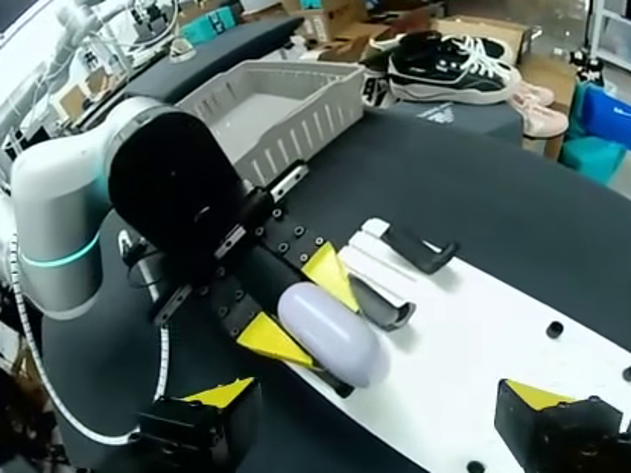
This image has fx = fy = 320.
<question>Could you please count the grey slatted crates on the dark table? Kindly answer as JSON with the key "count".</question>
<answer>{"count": 1}</answer>
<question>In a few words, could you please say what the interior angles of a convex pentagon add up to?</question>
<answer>540 degrees</answer>
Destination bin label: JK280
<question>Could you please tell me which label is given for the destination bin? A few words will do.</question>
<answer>Bin label JK280</answer>
<question>Are the camera and pixel (128,326) more than 88 cm apart?</question>
<answer>no</answer>
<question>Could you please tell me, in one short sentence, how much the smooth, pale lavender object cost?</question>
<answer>I can't tell its price from the photo.</answer>
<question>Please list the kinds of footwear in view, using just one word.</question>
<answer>Shoes</answer>
<question>In terms of depth, which comes first from the camera: pixel (577,61) or the spot at (330,335)?</question>
<answer>the spot at (330,335)</answer>
